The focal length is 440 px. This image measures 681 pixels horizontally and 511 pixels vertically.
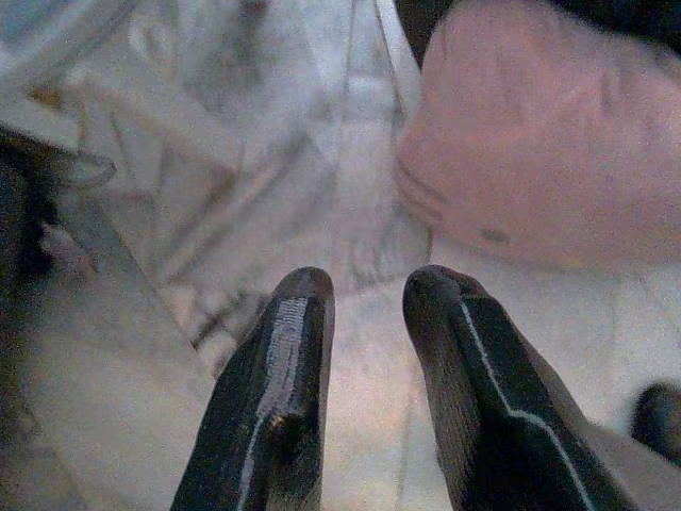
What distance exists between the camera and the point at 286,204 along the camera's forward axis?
691 mm

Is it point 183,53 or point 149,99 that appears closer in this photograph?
point 149,99

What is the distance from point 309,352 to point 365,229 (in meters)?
0.607

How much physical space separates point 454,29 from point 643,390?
0.563m

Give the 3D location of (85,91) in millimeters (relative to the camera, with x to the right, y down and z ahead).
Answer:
(-222, -140, 366)

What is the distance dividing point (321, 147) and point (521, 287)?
37.4 centimetres

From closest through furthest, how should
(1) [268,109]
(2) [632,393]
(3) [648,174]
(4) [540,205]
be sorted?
(3) [648,174], (4) [540,205], (2) [632,393], (1) [268,109]

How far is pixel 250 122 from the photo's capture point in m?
0.713

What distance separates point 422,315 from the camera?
9.1cm

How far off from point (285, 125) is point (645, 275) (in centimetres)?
58.8

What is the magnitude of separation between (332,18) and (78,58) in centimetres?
49.5

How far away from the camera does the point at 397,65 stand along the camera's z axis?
1.977 feet

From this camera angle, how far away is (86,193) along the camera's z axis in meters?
0.772

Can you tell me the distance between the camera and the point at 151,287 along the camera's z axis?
71.8 cm

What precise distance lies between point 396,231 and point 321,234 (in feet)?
0.380

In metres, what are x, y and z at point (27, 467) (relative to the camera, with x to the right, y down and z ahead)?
(-0.605, 0.405, 0.819)

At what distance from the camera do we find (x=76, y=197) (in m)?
0.778

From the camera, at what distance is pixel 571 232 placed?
1.469ft

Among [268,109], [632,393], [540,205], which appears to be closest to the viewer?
[540,205]

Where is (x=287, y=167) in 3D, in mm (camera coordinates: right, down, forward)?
(-92, -140, 696)

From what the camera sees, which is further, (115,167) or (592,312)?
(115,167)

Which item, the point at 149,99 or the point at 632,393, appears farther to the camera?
the point at 632,393

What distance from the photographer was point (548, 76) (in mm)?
338
